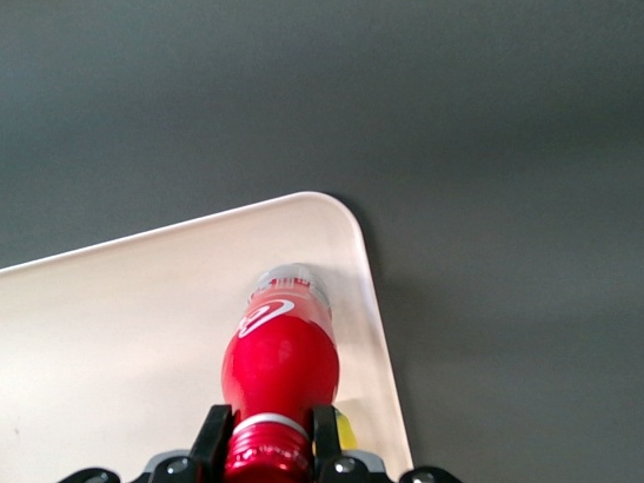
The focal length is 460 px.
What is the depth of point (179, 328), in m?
0.317
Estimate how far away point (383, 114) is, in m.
0.277
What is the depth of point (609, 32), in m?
0.251
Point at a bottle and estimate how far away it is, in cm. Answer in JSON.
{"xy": [278, 363], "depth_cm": 15.8}
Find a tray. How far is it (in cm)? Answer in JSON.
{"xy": [90, 345], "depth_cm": 33.0}
